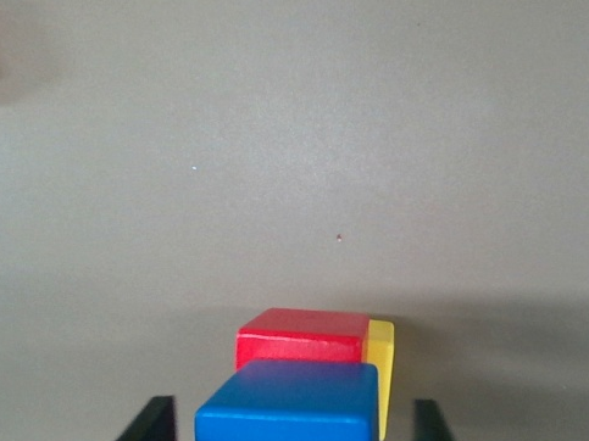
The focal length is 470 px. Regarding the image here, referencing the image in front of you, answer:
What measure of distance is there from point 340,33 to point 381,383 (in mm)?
193

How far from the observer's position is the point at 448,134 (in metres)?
0.258

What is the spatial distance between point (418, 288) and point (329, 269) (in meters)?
0.052

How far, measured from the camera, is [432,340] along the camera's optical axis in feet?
0.850

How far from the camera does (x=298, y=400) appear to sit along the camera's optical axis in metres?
0.132

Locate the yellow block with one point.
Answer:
(383, 368)

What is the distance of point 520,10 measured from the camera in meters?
0.250

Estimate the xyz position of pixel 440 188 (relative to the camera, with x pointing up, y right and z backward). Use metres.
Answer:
(0.018, 0.082, -0.259)

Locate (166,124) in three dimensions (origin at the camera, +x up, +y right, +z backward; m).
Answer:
(0.057, -0.076, -0.293)

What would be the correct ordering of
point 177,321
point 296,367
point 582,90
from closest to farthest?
point 296,367 < point 582,90 < point 177,321

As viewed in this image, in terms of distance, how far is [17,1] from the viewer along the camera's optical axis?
0.314 meters

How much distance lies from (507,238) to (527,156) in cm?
4.6

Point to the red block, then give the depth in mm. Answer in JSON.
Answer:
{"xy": [300, 338], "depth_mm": 171}

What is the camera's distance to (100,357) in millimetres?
302

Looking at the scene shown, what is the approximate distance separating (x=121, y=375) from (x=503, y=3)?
0.313m

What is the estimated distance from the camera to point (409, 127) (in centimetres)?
26.3

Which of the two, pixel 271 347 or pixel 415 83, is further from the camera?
pixel 415 83

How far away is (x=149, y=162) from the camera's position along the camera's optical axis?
29.5cm

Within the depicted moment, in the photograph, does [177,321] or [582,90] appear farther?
[177,321]
